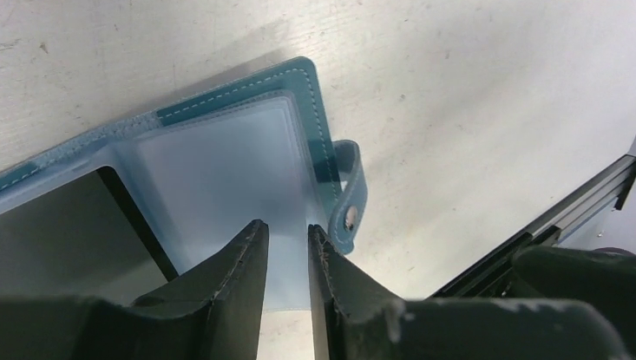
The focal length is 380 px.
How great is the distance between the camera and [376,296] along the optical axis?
0.252 feet

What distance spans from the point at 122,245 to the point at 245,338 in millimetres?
71

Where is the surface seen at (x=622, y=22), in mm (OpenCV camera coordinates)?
(264, -136, 340)

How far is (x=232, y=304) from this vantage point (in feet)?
0.256

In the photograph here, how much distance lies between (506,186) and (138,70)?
0.322 m

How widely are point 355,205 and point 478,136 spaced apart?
0.168 m

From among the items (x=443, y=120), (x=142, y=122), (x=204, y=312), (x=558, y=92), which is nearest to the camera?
(x=204, y=312)

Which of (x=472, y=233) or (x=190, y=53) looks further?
(x=472, y=233)

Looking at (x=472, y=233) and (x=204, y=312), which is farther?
(x=472, y=233)

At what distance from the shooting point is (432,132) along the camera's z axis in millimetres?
243

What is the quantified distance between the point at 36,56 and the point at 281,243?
110 mm

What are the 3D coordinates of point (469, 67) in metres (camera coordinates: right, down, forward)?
(0.093, -0.070, 0.237)

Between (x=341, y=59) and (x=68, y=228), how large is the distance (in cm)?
13.1

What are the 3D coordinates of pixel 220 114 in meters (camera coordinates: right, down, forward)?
(-0.034, -0.023, 0.130)

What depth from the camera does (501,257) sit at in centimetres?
41.3

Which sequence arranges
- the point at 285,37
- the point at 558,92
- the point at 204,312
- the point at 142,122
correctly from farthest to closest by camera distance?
1. the point at 558,92
2. the point at 285,37
3. the point at 142,122
4. the point at 204,312

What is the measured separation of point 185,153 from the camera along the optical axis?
132 mm

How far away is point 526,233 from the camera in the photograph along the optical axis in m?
0.430

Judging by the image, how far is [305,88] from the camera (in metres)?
0.139

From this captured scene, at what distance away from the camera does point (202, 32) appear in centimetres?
13.4

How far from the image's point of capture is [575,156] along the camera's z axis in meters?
0.416

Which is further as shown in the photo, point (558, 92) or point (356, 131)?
point (558, 92)

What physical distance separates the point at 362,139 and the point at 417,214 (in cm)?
9.7
